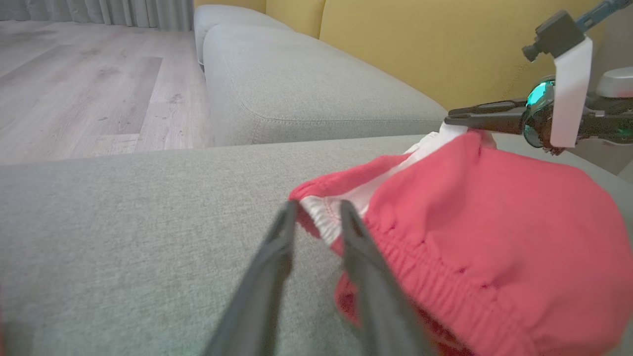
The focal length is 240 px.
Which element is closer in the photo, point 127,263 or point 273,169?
point 127,263

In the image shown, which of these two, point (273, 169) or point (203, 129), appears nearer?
point (273, 169)

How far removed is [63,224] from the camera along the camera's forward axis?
13.8cm

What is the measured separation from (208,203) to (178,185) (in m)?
0.036

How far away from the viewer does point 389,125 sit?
1.702 ft

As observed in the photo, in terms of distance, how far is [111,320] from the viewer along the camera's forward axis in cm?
10.2

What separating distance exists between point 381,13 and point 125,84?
4.244 ft

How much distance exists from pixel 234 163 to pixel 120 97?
1279 mm

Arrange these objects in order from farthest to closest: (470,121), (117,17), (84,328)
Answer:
(117,17) > (470,121) > (84,328)

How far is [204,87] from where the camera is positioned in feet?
4.453

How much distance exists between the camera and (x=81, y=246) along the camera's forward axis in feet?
0.420

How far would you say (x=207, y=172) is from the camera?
8.08 inches

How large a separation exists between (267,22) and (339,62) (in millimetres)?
1002

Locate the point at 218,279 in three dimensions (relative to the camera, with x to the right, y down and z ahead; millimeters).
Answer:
(-51, 47, 125)

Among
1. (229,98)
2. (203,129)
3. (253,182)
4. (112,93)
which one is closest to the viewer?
(253,182)

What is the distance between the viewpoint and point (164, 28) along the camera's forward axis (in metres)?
2.546

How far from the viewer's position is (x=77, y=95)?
105.7 cm

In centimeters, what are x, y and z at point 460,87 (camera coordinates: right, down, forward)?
(39.0, -27.9, 65.1)

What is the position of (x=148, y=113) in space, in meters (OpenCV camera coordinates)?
(-0.726, -0.324, 1.020)

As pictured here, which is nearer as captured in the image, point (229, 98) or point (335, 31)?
point (229, 98)

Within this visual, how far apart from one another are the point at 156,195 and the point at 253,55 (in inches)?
23.76

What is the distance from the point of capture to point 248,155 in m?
0.244

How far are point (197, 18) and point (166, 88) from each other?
2.080 feet
